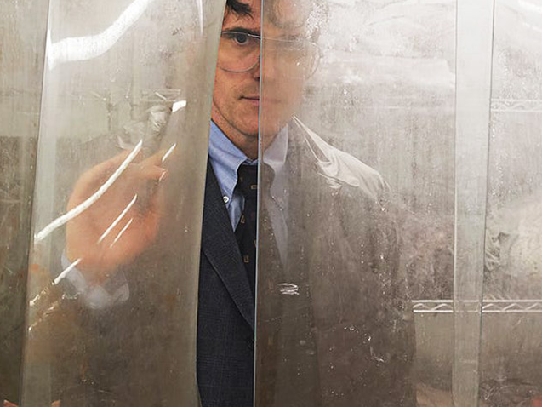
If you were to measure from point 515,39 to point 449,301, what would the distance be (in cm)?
38

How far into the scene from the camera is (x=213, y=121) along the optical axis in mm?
1340

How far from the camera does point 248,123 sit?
1.33 meters

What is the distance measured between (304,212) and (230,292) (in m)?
0.22

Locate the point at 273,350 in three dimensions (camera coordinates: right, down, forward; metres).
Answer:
(0.00, 0.20, 1.11)

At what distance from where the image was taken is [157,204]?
1.08 metres

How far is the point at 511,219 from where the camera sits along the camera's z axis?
1.16m

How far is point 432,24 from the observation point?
43.9 inches

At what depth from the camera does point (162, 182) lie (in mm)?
1078

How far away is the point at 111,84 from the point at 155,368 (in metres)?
0.39

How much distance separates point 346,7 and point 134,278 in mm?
475

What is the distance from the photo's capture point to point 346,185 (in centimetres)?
112

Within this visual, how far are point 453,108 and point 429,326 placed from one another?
0.31 metres

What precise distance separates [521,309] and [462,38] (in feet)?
1.31

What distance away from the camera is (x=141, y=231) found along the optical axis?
1.08 meters

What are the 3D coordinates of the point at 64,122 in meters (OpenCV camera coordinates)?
(-0.28, -0.11, 1.07)

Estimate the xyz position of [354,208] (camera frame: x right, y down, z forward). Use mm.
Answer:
(117, 6, 1120)

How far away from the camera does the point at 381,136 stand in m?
1.12
